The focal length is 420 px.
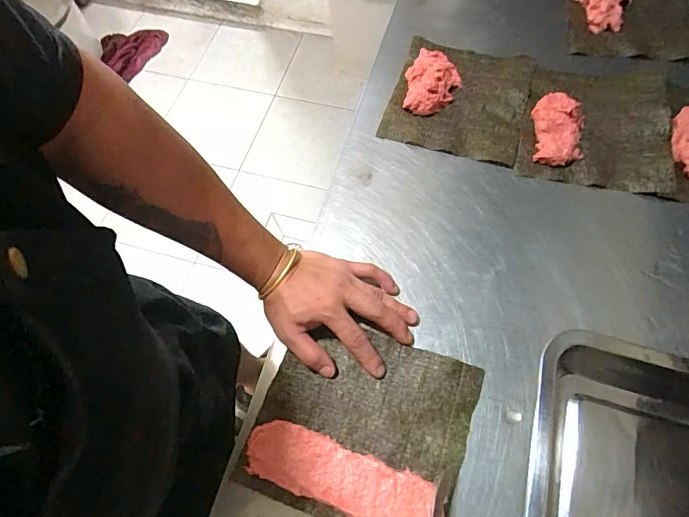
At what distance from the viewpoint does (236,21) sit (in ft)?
6.114

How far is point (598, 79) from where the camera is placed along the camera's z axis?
62.0 centimetres

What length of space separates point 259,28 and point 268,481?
6.262 feet

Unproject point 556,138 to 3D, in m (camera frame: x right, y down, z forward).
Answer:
(0.274, -0.156, 0.545)

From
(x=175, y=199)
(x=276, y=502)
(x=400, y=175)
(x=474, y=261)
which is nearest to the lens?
(x=175, y=199)

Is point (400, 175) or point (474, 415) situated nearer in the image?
point (474, 415)

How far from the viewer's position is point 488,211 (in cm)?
52.8

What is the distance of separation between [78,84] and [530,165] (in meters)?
0.500

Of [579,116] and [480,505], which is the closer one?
[480,505]

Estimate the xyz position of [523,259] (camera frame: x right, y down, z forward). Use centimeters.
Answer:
(21.1, 0.2, 49.6)

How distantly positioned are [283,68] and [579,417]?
1809 millimetres

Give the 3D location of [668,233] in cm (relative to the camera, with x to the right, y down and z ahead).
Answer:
(38.5, -2.9, 49.9)

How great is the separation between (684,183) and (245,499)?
61.7cm

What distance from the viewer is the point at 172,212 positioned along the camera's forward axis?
36.2 cm

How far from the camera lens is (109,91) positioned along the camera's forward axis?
30.3cm

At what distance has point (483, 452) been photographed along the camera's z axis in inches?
16.06

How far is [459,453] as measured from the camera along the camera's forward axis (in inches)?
16.06

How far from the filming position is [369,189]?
548 millimetres

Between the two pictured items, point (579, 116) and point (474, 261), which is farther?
point (579, 116)

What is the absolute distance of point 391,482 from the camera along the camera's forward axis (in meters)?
0.387

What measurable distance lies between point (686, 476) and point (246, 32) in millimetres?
2010

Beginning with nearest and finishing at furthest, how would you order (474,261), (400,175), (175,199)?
(175,199), (474,261), (400,175)

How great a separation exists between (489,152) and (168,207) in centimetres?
41.0
